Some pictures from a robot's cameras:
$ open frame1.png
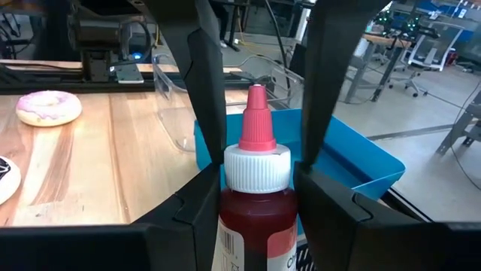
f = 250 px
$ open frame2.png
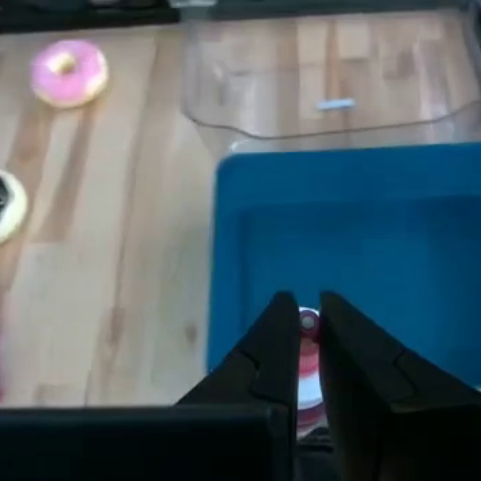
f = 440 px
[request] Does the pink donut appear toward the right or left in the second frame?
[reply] left
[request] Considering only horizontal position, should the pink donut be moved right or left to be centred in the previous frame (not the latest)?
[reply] right
